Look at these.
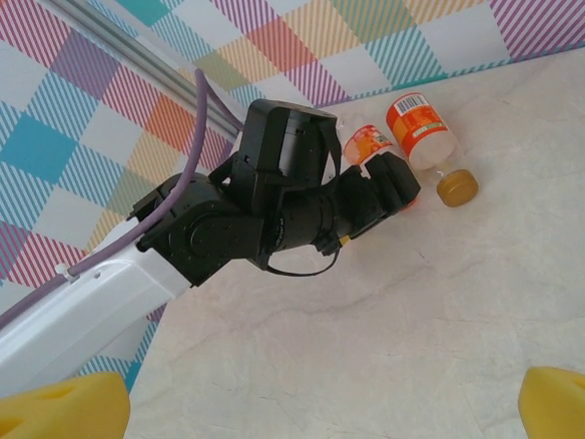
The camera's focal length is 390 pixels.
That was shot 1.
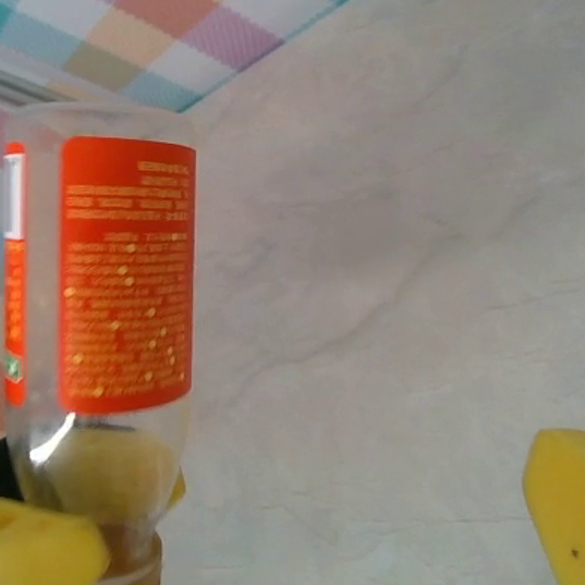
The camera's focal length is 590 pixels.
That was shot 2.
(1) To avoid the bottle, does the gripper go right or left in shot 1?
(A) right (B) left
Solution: B
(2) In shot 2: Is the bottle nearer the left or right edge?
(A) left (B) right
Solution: A
